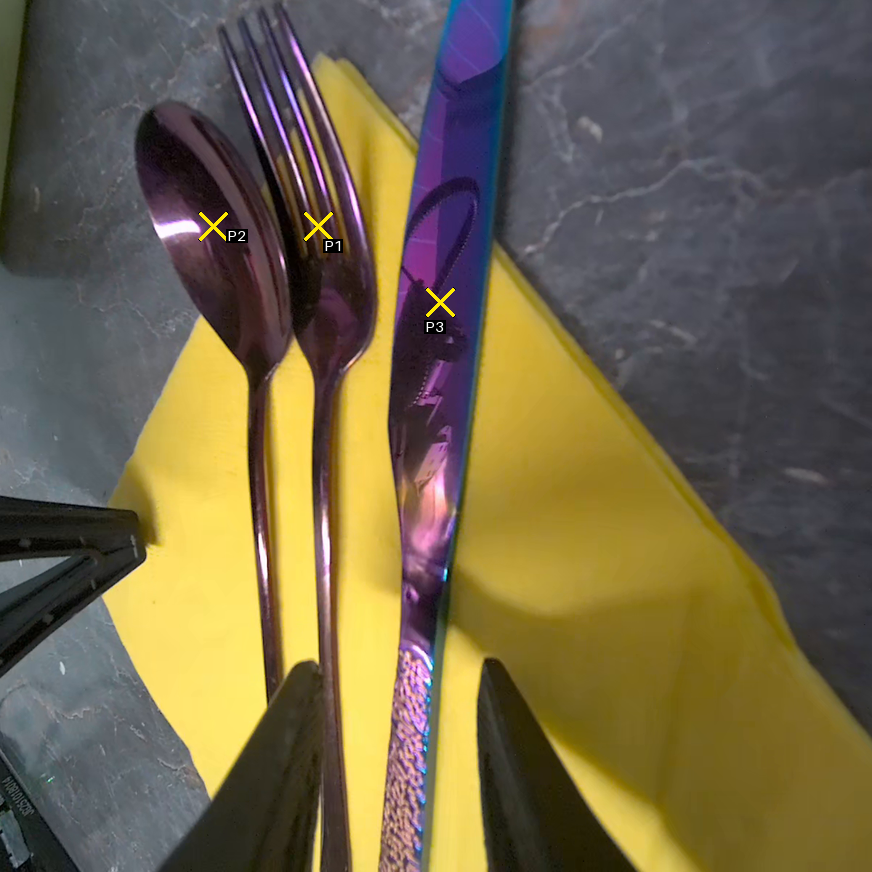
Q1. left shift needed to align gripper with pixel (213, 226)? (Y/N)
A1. Y

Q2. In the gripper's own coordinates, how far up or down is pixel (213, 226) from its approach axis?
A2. up by 7.5 cm

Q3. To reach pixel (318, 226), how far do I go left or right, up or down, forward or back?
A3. left by 1.5 cm, up by 7.5 cm, forward by 4.3 cm

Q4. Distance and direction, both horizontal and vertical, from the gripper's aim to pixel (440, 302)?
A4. right by 0.9 cm, up by 6.5 cm

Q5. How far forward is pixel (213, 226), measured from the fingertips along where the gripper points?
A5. 4.3 cm

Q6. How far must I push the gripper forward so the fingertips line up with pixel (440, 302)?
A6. 2.7 cm

